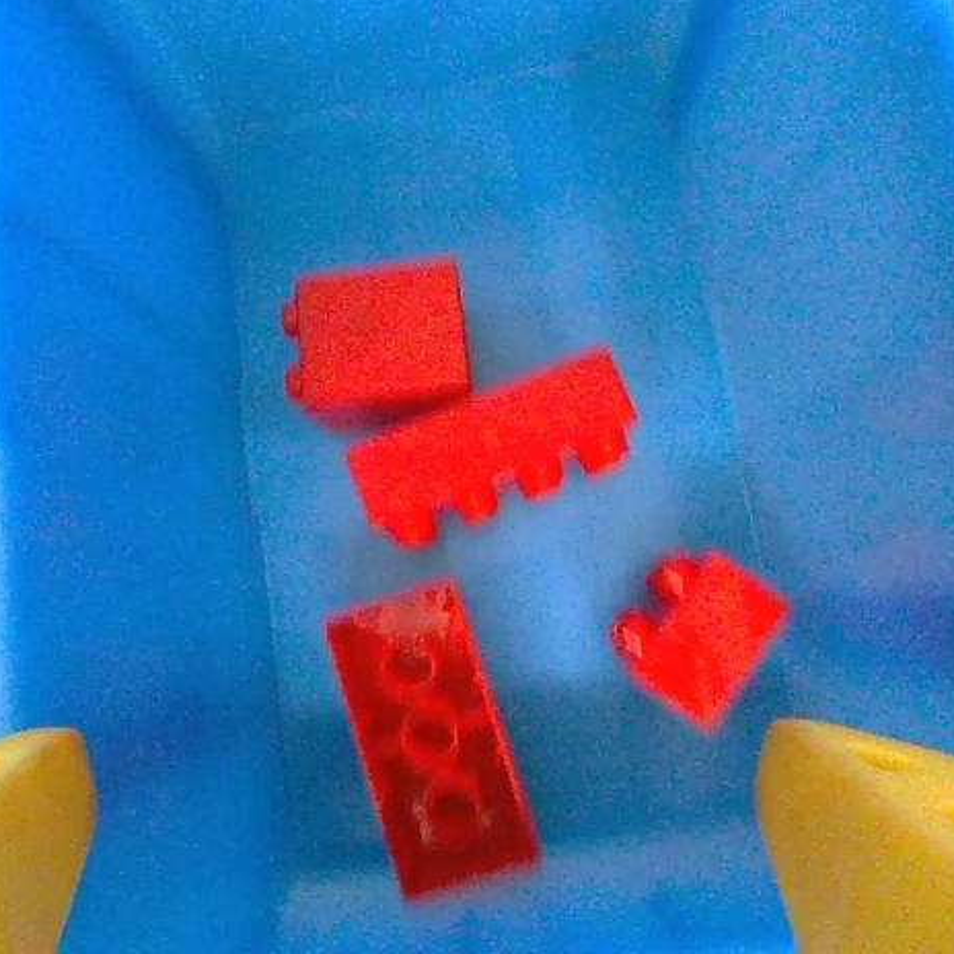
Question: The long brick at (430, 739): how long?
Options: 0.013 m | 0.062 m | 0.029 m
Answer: 0.062 m

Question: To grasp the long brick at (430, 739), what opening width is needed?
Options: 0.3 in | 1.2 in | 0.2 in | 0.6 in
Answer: 1.2 in

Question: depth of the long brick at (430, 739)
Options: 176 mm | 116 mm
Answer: 176 mm

